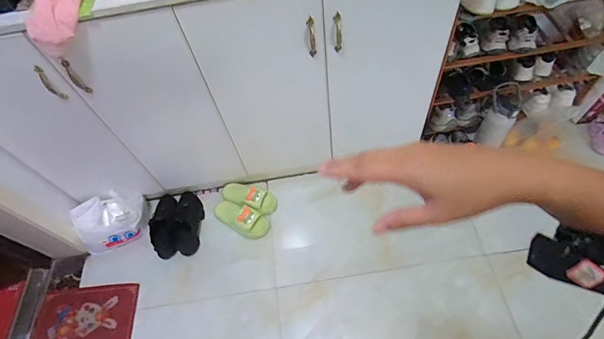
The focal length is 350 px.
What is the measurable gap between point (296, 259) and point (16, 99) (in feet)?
3.746

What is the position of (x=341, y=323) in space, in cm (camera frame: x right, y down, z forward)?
(14.9, 57.6, 131.1)

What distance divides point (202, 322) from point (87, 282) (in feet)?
1.847

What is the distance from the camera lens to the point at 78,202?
152.0cm

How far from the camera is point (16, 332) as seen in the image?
4.659 ft

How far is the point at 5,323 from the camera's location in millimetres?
1445

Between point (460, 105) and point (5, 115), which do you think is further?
point (460, 105)

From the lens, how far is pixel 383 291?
1367 millimetres

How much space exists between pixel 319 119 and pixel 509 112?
0.801 m

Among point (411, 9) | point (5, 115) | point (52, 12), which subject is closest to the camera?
point (52, 12)

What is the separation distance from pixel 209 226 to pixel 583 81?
1.780 m

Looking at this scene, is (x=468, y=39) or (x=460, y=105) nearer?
(x=468, y=39)

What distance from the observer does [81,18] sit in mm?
836

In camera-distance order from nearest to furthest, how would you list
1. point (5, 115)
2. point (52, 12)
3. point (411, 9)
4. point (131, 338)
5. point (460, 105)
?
point (52, 12), point (411, 9), point (5, 115), point (131, 338), point (460, 105)

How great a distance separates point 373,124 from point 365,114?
0.210 ft

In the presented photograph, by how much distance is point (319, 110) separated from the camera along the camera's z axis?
1205 mm

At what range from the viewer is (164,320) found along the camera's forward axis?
133.6 cm

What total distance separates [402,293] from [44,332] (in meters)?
1.422

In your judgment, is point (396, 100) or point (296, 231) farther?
point (296, 231)

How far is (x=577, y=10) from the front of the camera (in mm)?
1181

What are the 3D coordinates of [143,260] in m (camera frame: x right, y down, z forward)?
(-0.666, 0.380, 1.474)

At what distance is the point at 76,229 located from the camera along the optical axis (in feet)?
4.868

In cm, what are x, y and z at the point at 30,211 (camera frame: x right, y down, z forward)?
(-104.1, 16.0, 135.0)
